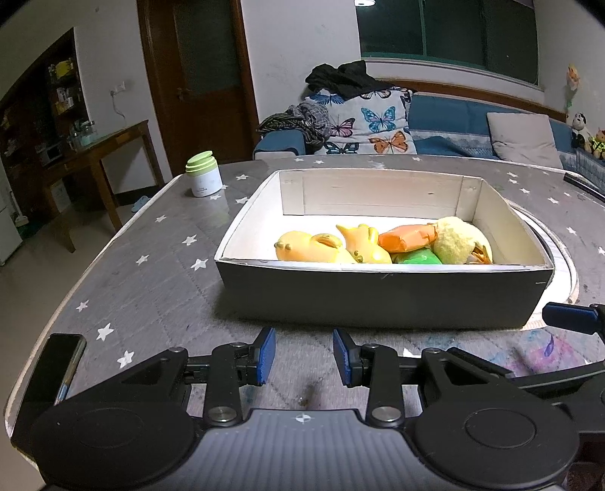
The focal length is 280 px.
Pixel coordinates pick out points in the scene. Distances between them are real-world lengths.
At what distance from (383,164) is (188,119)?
7.288 ft

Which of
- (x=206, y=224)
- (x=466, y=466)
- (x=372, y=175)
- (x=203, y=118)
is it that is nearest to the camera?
(x=466, y=466)

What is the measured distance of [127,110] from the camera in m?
1.792

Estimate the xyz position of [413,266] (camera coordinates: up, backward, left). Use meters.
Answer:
(0.000, -0.184, -0.075)

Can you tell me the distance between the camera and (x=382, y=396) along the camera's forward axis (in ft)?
0.229

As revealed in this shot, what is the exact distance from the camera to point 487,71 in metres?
1.712

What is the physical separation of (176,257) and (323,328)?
23.2cm

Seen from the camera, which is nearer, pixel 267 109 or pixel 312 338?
pixel 312 338

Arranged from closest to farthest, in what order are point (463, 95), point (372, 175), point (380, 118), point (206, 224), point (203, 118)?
1. point (372, 175)
2. point (206, 224)
3. point (380, 118)
4. point (463, 95)
5. point (203, 118)

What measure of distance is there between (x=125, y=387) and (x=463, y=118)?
2.159m

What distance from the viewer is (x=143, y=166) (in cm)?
214.1

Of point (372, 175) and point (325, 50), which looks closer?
point (372, 175)

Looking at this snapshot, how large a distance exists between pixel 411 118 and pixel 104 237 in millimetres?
2542

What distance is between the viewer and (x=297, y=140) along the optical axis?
1.331 metres

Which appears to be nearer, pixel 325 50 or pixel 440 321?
pixel 440 321

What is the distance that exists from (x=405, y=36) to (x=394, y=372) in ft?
9.364

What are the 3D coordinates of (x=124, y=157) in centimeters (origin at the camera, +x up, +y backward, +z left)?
(100.6, -207.7, 167.2)

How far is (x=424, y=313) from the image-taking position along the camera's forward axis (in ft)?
0.679

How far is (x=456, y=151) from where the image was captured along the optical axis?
1536mm

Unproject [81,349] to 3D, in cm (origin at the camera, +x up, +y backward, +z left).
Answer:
(-9.2, -22.8, 24.7)

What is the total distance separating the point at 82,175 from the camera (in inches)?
90.38

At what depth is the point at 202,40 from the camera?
64.22 inches

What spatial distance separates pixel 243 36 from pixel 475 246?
2.100 m
